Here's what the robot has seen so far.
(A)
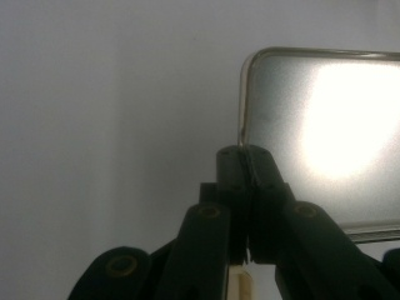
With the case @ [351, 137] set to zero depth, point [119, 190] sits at 2.4 inches.
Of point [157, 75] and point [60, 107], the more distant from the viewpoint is point [157, 75].
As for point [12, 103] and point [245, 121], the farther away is point [12, 103].
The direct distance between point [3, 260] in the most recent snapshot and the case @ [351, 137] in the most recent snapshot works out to 6.0 inches.
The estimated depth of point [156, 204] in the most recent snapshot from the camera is 6.3 inches.
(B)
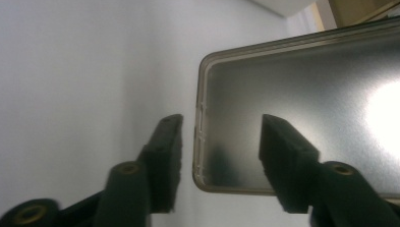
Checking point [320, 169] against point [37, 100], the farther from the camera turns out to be point [37, 100].
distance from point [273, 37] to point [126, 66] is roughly 9.2 inches
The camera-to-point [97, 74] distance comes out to 6.4 inches.
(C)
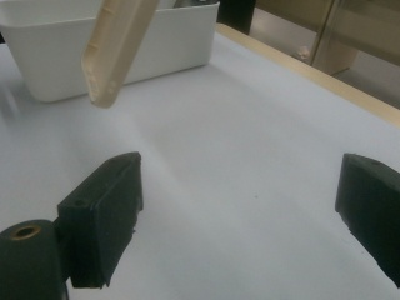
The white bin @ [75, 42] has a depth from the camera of 12.3 inches.
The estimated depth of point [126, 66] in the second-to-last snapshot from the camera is 7.0 inches.
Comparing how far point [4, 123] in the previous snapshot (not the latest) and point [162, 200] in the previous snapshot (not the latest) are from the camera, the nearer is point [162, 200] in the previous snapshot (not the latest).
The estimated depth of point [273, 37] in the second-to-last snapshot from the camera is 12.8 inches.
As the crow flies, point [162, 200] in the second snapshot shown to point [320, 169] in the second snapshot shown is 2.0 inches.
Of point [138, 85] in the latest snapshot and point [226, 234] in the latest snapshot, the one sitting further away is point [138, 85] in the latest snapshot.
